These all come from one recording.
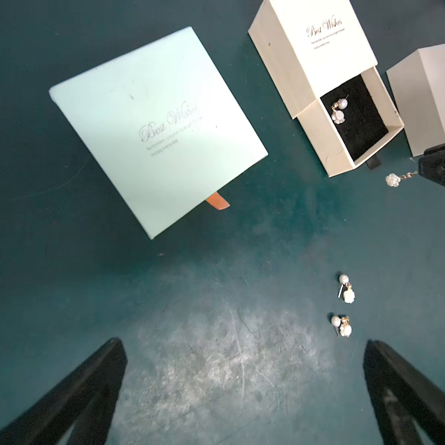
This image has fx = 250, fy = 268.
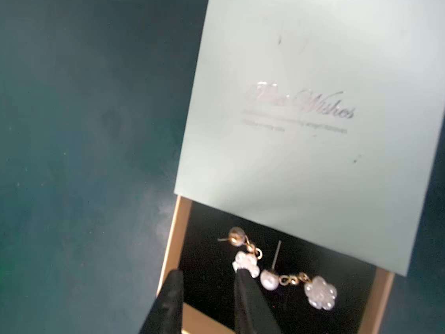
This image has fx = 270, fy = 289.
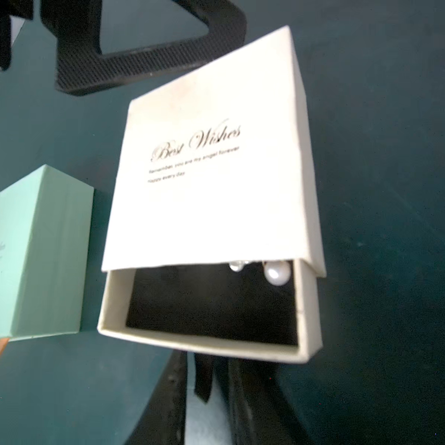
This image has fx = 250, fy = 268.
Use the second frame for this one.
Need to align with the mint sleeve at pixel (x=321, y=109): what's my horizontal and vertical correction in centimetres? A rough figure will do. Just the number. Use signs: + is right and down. +5, -5
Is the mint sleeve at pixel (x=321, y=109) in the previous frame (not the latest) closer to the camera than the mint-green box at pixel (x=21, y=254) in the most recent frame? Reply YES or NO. YES
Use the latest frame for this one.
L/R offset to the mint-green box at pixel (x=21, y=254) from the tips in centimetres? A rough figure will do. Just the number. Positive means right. -10
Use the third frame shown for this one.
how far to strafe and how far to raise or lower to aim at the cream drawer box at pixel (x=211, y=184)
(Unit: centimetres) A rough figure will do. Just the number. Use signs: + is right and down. +0, -6
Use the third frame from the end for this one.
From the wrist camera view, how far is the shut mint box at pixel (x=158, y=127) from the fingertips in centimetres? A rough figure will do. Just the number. 12
